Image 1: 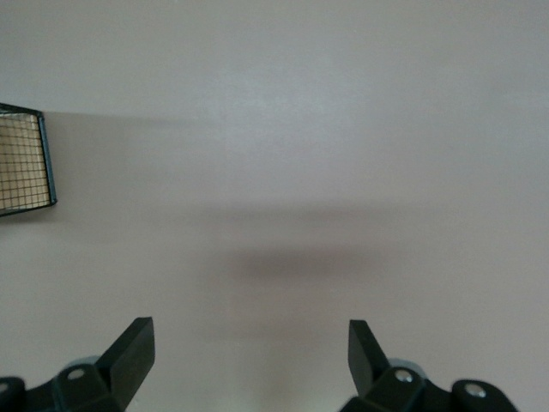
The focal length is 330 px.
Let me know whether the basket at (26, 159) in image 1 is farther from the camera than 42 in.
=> No.
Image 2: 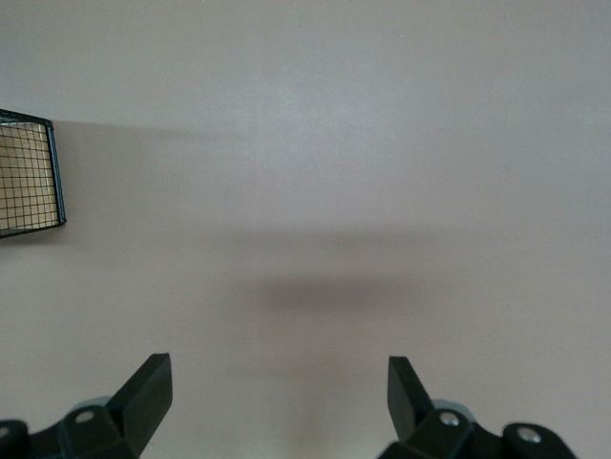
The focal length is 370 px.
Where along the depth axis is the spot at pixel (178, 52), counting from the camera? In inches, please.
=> 20.8 in.
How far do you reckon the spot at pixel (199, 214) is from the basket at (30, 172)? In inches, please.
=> 9.1 in.
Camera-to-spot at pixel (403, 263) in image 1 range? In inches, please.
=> 22.8 in.
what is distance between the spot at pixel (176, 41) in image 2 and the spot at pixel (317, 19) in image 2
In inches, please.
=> 8.1 in.
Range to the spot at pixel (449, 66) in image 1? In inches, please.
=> 20.7 in.
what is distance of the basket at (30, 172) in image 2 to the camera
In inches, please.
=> 19.8 in.
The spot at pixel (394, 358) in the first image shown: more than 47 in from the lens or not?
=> No.
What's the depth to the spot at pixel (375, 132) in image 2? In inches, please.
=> 21.4 in.
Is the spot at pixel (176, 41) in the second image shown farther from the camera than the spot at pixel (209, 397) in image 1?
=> No.
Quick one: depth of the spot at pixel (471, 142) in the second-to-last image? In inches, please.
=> 21.4 in.
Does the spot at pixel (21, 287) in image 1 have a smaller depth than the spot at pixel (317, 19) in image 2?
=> No.
